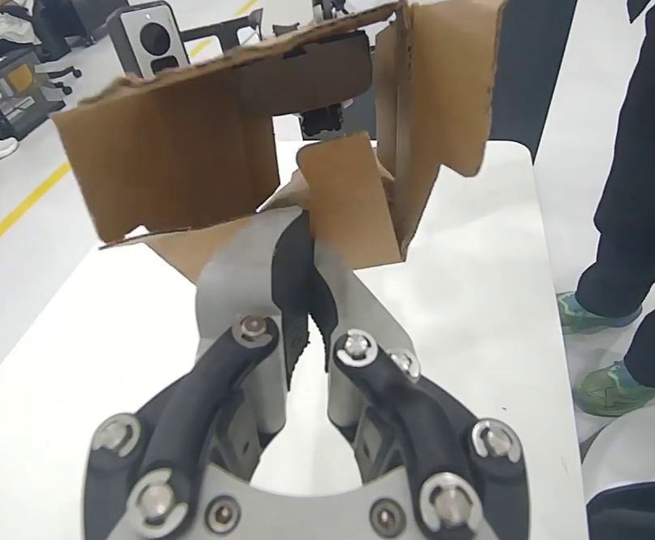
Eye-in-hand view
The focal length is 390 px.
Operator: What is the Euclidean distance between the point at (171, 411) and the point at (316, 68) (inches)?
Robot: approx 5.5 inches
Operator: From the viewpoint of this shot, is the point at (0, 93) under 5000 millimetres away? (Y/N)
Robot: Y.
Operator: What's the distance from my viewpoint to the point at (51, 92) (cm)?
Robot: About 251.6 centimetres.
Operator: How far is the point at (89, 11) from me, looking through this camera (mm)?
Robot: 3293 millimetres, roughly.
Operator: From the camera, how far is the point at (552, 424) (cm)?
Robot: It's about 32.5 centimetres away.
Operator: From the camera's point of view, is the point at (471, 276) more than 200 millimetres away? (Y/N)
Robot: Y.
